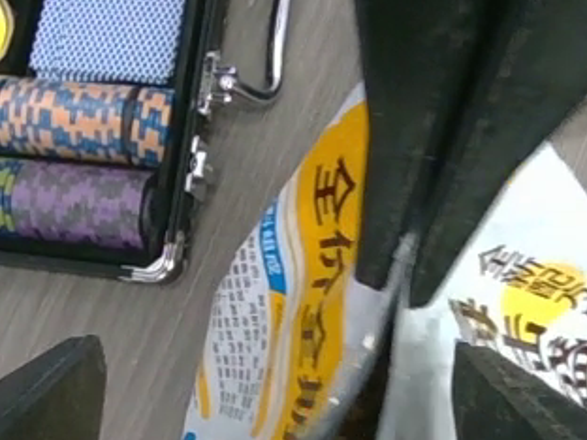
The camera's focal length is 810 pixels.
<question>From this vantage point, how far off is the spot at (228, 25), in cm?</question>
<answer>44.9 centimetres</answer>
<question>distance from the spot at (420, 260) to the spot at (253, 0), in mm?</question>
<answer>339 millimetres</answer>
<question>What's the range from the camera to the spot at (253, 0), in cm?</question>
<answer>45.1 centimetres</answer>
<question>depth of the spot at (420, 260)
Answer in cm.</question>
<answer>14.0 centimetres</answer>
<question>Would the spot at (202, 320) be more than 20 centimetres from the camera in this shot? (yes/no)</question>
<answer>Yes</answer>
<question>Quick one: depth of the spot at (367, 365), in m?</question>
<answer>0.149 metres</answer>
